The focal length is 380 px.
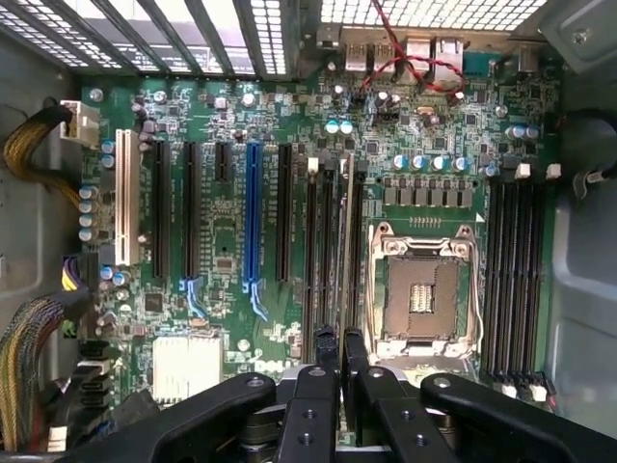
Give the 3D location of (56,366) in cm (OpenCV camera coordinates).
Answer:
(-16.4, 8.5, 24.5)

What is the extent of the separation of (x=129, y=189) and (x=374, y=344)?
0.189 m

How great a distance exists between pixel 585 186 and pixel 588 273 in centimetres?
5.4

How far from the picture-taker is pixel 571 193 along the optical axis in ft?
0.811

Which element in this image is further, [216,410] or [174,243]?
[174,243]

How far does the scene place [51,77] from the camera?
22.9cm

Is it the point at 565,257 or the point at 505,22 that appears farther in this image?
the point at 565,257

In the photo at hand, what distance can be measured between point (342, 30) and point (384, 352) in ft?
0.668

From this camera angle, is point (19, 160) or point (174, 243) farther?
point (174, 243)

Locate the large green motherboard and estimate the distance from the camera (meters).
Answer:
(224, 124), 0.251 meters

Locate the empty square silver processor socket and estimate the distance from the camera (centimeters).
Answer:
[421,294], 25.8 centimeters

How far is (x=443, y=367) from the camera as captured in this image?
258mm

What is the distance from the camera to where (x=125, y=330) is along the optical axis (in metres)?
0.256

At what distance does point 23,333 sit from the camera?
17.3 cm

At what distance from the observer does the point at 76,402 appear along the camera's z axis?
0.251m

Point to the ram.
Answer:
[345, 240]

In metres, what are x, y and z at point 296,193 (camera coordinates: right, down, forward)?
(-0.008, -0.028, 0.253)

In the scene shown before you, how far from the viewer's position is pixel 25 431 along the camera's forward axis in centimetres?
18.1

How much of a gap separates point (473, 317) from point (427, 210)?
81 mm

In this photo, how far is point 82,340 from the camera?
0.833 feet
